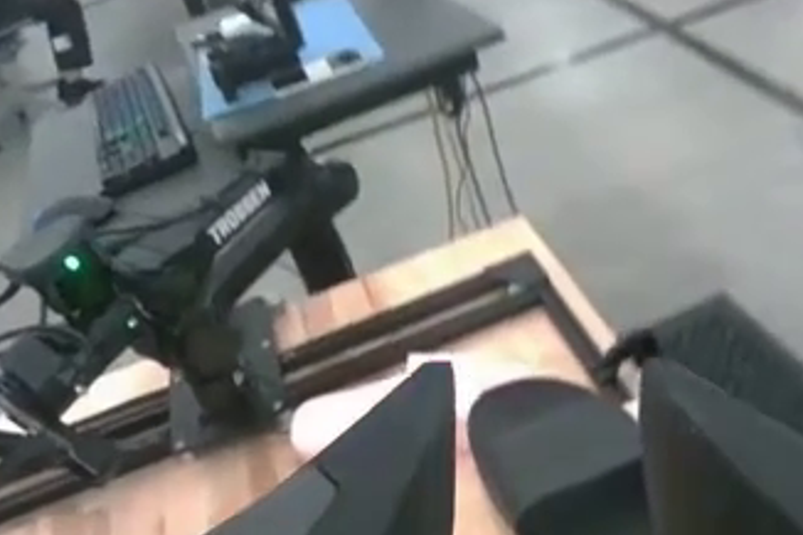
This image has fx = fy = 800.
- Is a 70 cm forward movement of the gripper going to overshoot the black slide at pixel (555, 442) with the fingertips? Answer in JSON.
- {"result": true}
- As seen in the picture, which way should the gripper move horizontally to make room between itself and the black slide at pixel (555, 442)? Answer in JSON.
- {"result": "left"}
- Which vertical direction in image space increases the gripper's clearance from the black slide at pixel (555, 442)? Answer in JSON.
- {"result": "up"}
